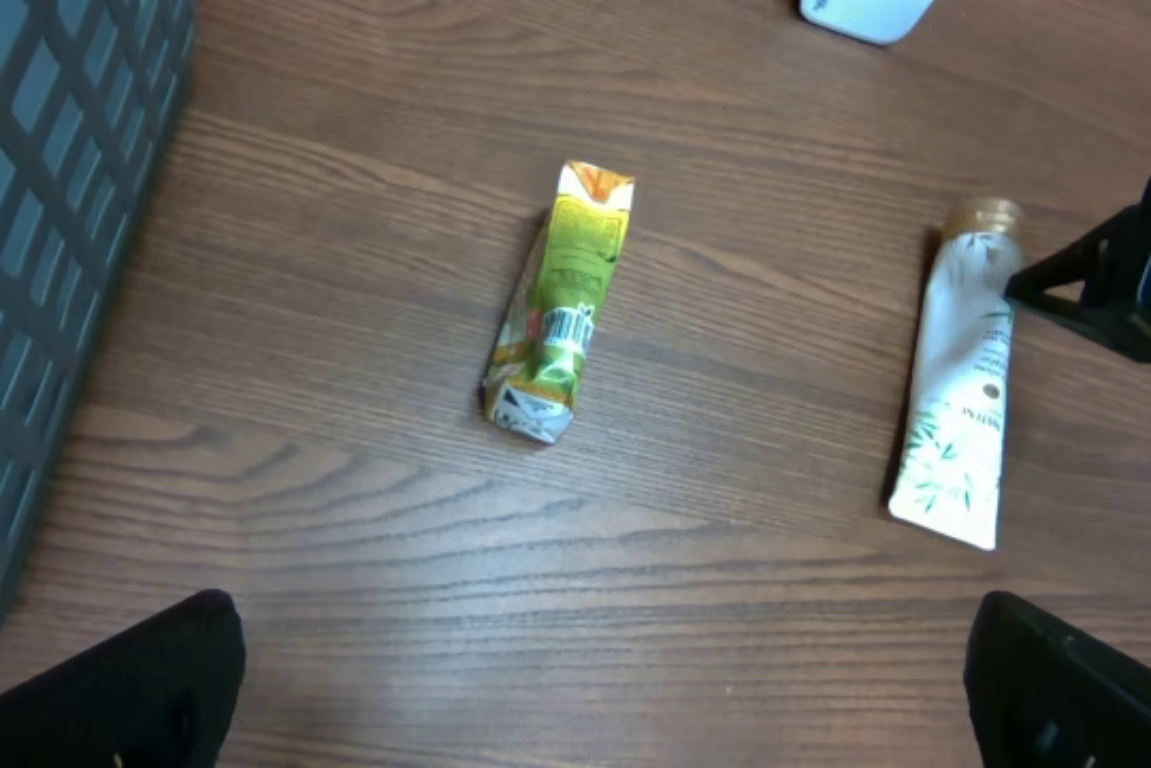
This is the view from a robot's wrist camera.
Operator: Could you work out the distance between the white tube at (943, 500) and the green packet at (531, 385), in centimeters? Round it. Digits only.
Robot: 25
Operator: Determine the physical width of the white tube. Use centimeters. Round it. Digits only.
Robot: 5
Operator: how far away is the green packet from the camera in this shot
Use centimeters. Round it. Digits only.
Robot: 31
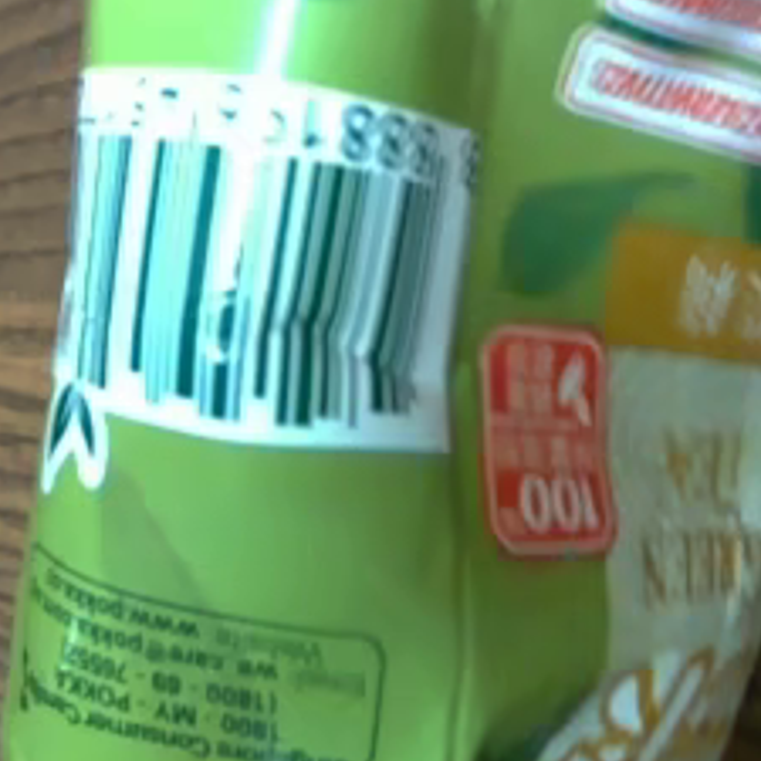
Operator: Could you work out the distance between the green packet at (478, 143) and the barcode at (265, 238), in centimeters? Round it. Digits only.
Robot: 2
Operator: how far away is the green packet from the camera in this shot
Use centimeters. Round it. Digits only.
Robot: 8
